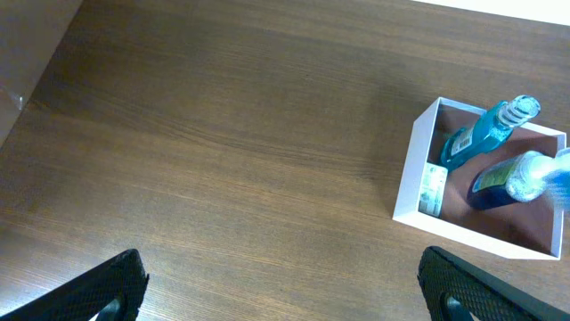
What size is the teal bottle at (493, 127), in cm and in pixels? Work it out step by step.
True span ≈ 17.4 cm
Edges: (440, 164), (535, 99)
Span in the image = sqrt((535 - 440)^2 + (164 - 99)^2) = 115 px
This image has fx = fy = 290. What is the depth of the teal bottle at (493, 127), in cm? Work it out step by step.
Distance from the camera = focal length * true span / span in the image = 290 * 17.4 / 115 = 43.9 cm
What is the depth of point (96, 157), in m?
0.516
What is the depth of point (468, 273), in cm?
7.3
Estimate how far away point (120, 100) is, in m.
0.552
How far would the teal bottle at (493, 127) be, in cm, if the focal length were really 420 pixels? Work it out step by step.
Distance from the camera = focal length * true span / span in the image = 420 * 17.4 / 115 = 63.5 cm
